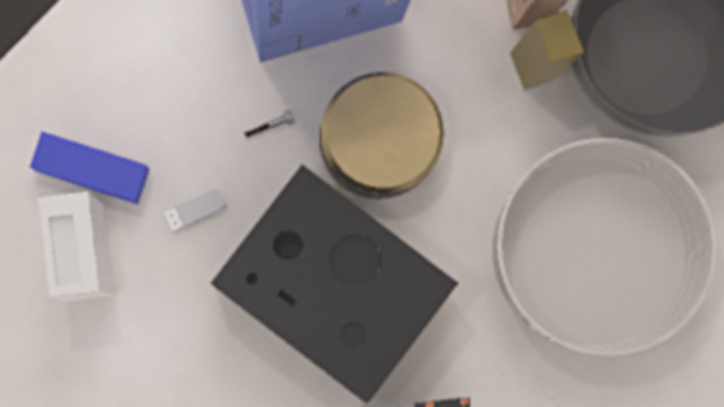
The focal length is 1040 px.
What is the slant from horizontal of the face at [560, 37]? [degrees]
0
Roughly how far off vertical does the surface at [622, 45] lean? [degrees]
90
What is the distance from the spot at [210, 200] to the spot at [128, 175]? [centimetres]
6
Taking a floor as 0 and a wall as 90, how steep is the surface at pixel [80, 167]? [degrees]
0
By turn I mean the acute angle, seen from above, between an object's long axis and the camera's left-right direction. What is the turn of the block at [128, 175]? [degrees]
17
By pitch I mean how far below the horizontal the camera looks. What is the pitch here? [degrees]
81
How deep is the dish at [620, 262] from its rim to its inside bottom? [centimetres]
4
